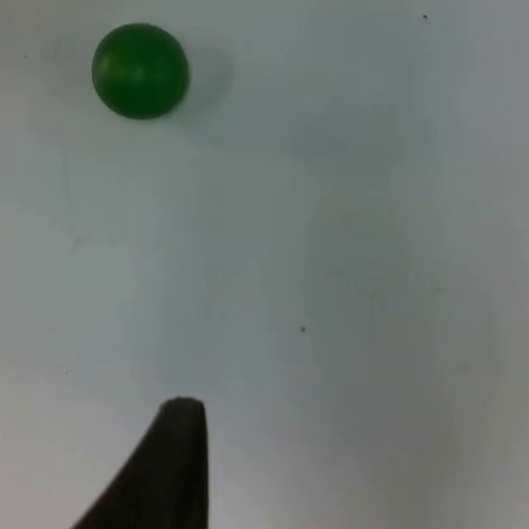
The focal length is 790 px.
Input: Not the length, the width: how wide is the green ball seen at (140, 62)? A rough figure will do.
Output: about 4 centimeters
